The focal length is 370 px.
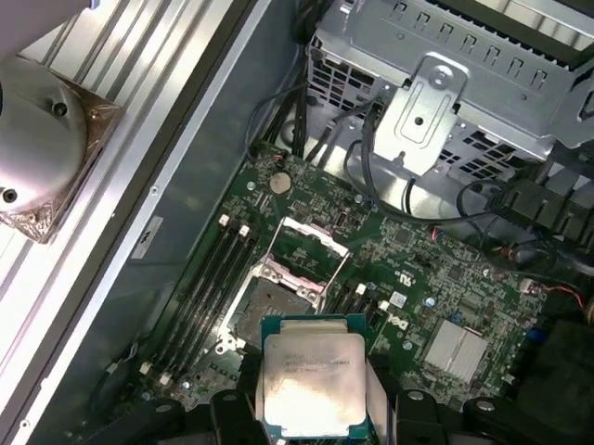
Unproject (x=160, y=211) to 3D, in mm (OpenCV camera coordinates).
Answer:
(-85, -9, 231)

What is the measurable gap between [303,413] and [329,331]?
35 millimetres

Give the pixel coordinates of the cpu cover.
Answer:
[316, 232]

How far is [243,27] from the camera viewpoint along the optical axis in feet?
0.659

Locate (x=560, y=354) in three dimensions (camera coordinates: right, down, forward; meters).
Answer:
(0.207, 0.100, 0.284)

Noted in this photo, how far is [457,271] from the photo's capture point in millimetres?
336

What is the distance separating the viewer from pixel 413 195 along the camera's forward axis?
13.98 inches

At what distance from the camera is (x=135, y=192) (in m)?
0.195

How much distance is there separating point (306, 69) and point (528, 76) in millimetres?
175

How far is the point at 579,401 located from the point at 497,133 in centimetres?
19.4

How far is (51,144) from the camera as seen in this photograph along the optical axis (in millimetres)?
325

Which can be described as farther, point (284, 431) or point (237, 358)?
point (237, 358)

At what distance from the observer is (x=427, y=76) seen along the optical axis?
0.874ft

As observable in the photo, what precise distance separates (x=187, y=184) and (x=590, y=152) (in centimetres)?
28.2

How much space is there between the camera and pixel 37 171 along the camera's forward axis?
0.328 meters

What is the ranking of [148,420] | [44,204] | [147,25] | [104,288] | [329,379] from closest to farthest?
[148,420]
[329,379]
[104,288]
[44,204]
[147,25]

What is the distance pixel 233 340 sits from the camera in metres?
0.330

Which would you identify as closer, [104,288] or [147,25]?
[104,288]
